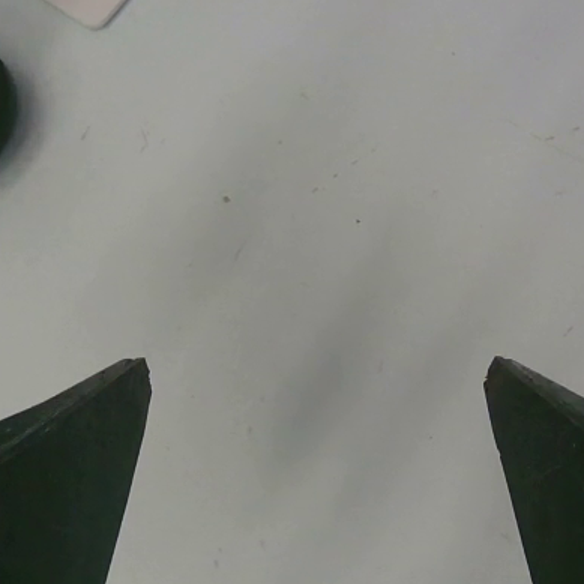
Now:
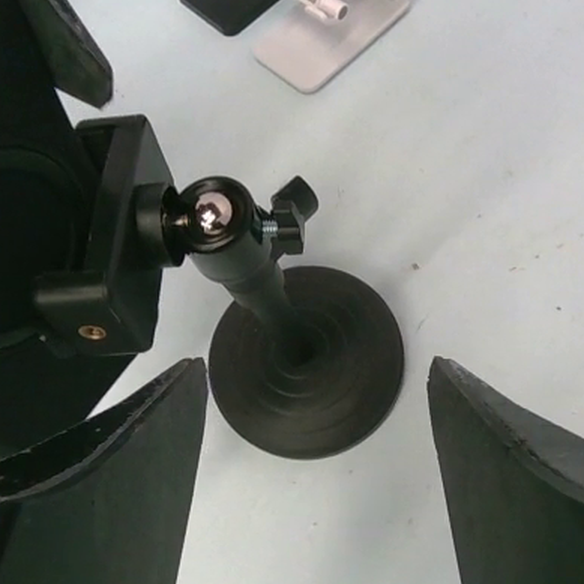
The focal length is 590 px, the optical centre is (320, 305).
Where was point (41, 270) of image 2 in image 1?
out of view
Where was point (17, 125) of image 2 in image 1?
moved
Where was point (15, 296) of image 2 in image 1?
out of view
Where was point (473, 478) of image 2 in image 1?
on the gripper
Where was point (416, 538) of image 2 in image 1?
[257, 441]
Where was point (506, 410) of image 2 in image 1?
on the gripper
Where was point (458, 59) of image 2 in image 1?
out of view
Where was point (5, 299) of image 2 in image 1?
out of view
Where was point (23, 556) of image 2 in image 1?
on the gripper
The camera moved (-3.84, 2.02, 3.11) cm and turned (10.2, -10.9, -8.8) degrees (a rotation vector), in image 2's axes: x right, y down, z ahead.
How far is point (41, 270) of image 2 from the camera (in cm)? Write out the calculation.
Same point in image 1: out of view, so can't triangulate
Depth ≈ 16.6 cm
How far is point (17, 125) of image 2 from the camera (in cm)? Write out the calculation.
Same point in image 1: it moved, so can't triangulate
Depth ≈ 14.7 cm
